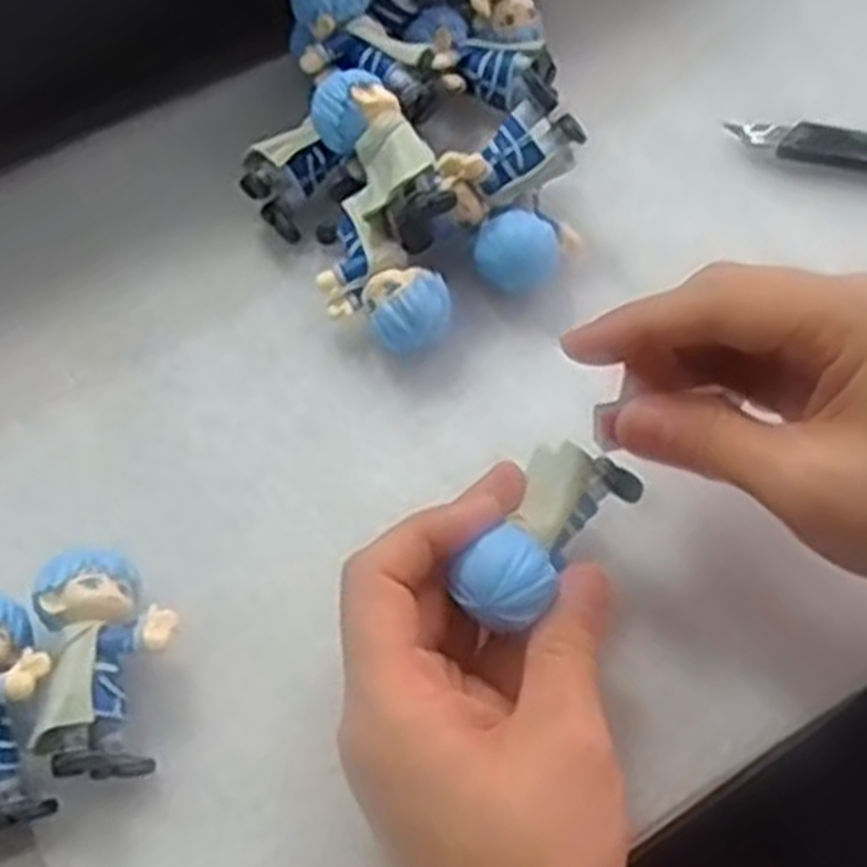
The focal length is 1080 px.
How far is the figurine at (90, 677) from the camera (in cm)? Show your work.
Edges: (104, 549), (100, 778)
Real size ≈ 6.3 cm
Size in pixels = √((104 − 100)² + (778 − 549)²) = 229 px
Depth = focal length × real size ÷ size in pixels = 1080 × 6.3 ÷ 229 = 29.7 cm
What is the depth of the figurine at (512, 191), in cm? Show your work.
Edges: (586, 139), (472, 254)
Real size ≈ 5.5 cm
Size in pixels = √((586 − 472)² + (254 − 139)²) = 162 px
Depth = focal length × real size ÷ size in pixels = 1080 × 5.5 ÷ 162 = 36.7 cm
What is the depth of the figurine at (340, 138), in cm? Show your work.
Edges: (332, 71), (331, 243)
Real size ≈ 5.6 cm
Size in pixels = √((332 − 331)² + (243 − 71)²) = 172 px
Depth = focal length × real size ÷ size in pixels = 1080 × 5.6 ÷ 172 = 35.2 cm
